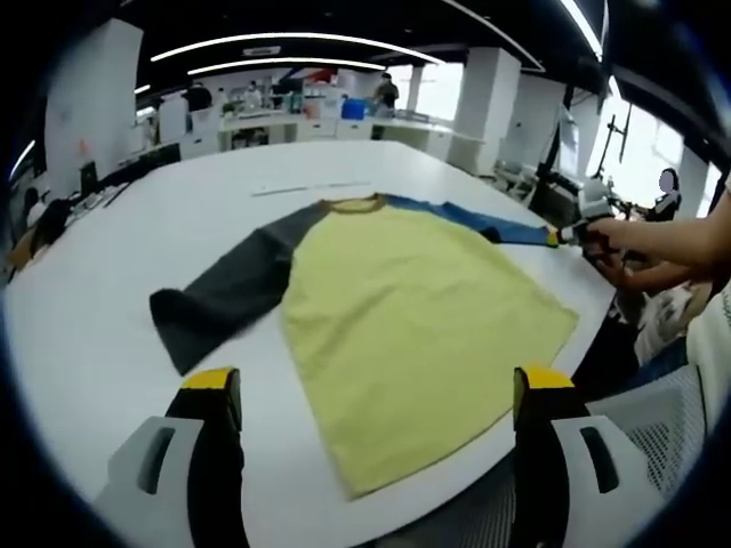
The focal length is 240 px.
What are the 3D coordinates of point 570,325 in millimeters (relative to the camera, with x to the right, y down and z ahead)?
(287, 83, 264)

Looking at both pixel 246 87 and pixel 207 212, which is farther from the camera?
pixel 246 87

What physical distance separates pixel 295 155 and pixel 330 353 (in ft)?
2.46

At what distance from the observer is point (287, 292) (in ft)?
0.82

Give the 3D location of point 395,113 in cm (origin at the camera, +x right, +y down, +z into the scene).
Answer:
(36.8, -279.0, 368.7)

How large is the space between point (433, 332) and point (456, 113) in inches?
194.36

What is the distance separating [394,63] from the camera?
471.8 cm

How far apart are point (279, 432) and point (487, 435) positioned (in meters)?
0.17

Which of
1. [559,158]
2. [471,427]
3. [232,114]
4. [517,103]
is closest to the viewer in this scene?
[471,427]

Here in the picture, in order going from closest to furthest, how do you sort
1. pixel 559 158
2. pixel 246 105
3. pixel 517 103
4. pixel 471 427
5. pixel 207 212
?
pixel 471 427 → pixel 207 212 → pixel 559 158 → pixel 517 103 → pixel 246 105

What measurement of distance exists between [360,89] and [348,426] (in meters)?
6.89

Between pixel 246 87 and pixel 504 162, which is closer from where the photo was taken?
pixel 504 162

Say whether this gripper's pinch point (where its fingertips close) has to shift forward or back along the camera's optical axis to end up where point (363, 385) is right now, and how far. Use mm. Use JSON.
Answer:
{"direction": "forward", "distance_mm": 64}

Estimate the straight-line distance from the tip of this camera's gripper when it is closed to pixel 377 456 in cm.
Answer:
8.9

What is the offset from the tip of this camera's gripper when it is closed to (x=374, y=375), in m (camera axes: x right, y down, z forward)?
(0.002, 0.041, 0.072)

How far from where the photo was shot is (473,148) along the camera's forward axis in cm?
341.6

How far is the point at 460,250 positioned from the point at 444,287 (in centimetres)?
10.4

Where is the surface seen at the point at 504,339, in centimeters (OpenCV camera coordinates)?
(14.7, 8.0, 24.0)

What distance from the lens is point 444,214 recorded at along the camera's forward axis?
0.47 metres

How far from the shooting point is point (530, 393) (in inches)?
2.85

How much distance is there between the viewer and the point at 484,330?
0.816ft

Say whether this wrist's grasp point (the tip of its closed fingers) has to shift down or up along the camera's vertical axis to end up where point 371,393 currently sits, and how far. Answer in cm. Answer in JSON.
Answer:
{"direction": "down", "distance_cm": 5.2}

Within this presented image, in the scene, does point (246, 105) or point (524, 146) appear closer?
point (524, 146)

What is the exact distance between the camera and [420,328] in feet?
0.80

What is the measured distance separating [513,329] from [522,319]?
0.095 feet

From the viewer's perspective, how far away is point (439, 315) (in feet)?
0.85

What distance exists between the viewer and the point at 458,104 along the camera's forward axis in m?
3.67
